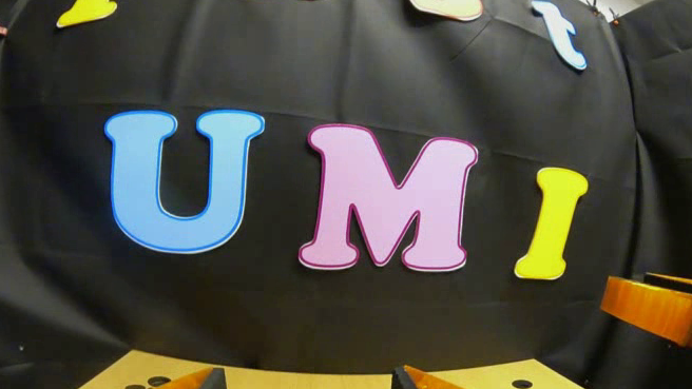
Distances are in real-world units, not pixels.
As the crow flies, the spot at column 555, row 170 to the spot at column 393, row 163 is 41.7 cm.
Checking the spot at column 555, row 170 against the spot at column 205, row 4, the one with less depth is the spot at column 205, row 4.
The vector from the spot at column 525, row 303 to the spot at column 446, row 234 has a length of 31.7 cm.
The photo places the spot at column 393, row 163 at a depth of 65.8 cm.
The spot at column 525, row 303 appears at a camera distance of 71.5 cm.
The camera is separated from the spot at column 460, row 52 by 68.3 cm.
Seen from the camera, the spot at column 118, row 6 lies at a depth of 58.2 cm.
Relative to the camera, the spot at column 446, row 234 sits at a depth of 67.7 cm.
